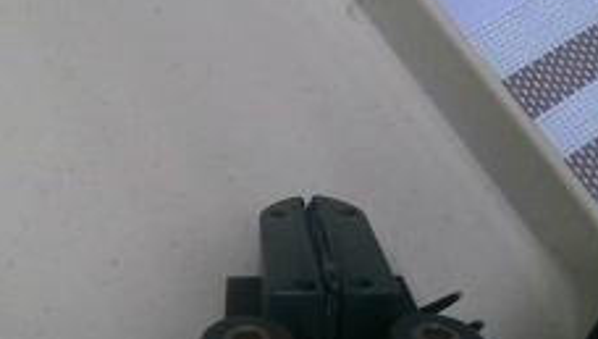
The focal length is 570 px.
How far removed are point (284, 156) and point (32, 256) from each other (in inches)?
2.21

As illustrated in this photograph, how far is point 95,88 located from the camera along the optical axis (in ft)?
0.410

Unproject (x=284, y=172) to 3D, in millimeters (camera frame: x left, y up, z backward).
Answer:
(3, -1, -124)

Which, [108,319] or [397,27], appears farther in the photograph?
[397,27]

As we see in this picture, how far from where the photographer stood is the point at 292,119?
129mm

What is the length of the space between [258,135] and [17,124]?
0.171ft

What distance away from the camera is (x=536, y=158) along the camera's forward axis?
12.2cm

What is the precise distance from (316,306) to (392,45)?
0.081m

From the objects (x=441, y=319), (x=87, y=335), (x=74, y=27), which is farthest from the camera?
(x=74, y=27)

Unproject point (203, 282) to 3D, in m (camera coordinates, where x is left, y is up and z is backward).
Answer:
(0.019, -0.023, -0.113)

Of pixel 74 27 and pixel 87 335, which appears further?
pixel 74 27

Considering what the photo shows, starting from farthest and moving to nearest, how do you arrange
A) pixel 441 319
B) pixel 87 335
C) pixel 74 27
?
pixel 74 27
pixel 87 335
pixel 441 319

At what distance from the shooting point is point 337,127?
13.0cm

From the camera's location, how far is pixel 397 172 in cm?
12.8

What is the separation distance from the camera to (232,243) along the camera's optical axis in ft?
0.384

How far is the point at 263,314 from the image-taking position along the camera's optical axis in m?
0.076

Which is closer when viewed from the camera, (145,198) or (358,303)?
(358,303)

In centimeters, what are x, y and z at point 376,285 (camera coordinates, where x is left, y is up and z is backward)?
(-1.0, -1.6, -7.7)

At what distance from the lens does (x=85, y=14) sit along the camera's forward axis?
131mm

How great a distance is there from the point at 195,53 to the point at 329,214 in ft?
0.191

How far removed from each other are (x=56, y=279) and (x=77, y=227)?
0.011m

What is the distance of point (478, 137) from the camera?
129 millimetres

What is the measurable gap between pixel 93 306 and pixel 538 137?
97 millimetres
